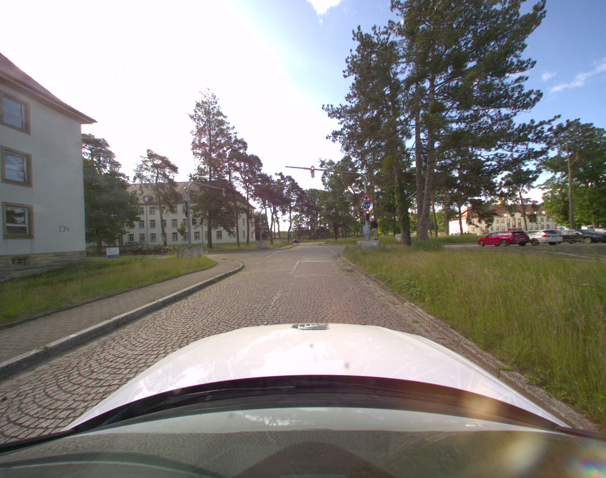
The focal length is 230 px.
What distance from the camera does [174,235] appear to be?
59.4 m

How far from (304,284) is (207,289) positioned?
3327mm

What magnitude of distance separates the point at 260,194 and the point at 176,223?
3550cm

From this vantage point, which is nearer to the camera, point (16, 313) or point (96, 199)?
point (16, 313)

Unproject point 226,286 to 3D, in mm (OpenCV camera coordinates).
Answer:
(-2773, 1668, 7813)

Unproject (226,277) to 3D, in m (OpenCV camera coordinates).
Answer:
(-3.63, 1.76, 10.17)

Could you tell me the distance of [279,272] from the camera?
992 centimetres

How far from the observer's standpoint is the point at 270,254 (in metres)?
22.3

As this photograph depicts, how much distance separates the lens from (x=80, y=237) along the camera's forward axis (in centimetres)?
1851

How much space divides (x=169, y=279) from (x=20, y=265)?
48.3 ft

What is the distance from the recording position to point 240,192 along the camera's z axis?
36.7 meters

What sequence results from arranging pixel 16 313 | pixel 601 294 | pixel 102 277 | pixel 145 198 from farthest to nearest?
pixel 145 198, pixel 102 277, pixel 16 313, pixel 601 294

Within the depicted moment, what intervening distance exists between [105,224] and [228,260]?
2739 cm

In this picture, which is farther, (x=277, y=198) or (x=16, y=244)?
(x=277, y=198)

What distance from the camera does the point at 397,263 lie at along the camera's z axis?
725 cm

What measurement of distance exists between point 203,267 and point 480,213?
45.3 m

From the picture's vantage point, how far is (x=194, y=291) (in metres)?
7.49

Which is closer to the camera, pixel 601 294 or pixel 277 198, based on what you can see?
pixel 601 294

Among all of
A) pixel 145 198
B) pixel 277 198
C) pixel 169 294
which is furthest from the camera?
pixel 145 198

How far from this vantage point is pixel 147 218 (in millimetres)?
59347

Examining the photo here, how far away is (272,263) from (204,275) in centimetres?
525

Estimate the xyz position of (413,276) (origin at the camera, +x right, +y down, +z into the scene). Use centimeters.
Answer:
(281, 101, 601)

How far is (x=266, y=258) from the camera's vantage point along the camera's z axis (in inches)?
737
